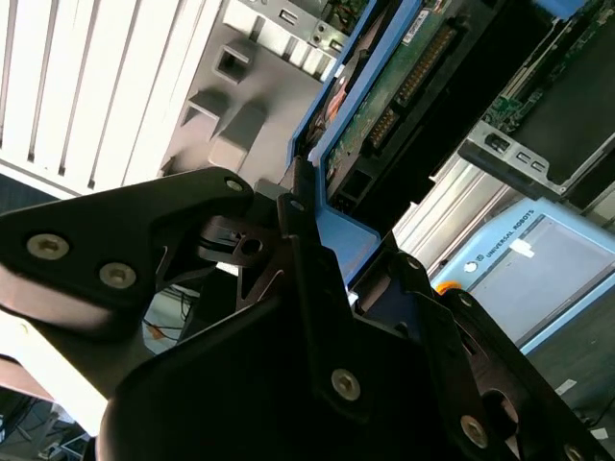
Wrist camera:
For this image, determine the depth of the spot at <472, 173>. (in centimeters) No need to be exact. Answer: 48cm
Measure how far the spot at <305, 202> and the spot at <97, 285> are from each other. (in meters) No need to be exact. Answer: 0.07m
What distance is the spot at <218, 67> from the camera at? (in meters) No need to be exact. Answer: 0.38m
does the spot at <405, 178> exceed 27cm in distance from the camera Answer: No
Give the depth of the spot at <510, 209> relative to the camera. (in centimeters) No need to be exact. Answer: 46cm
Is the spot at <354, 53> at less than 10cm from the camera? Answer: No
